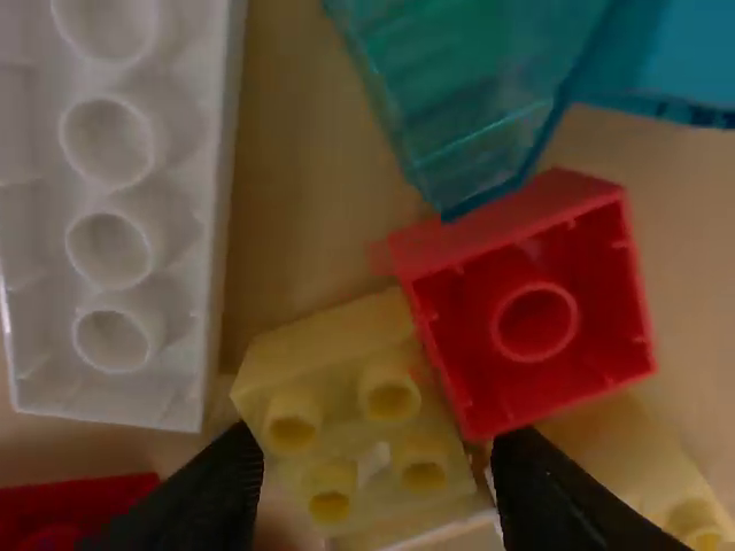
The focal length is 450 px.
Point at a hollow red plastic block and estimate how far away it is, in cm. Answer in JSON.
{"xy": [524, 292], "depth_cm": 6.5}
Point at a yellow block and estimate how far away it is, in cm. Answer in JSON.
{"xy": [611, 436], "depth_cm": 9.1}
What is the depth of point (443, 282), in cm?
6.8
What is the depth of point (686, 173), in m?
0.083
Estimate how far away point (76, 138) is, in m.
0.065
